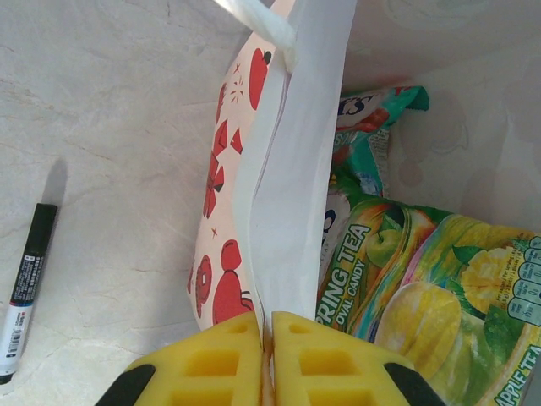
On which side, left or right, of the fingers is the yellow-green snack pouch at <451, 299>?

right

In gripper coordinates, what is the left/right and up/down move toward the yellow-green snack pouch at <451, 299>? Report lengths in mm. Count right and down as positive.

82, 30

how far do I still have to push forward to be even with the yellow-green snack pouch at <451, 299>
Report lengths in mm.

45

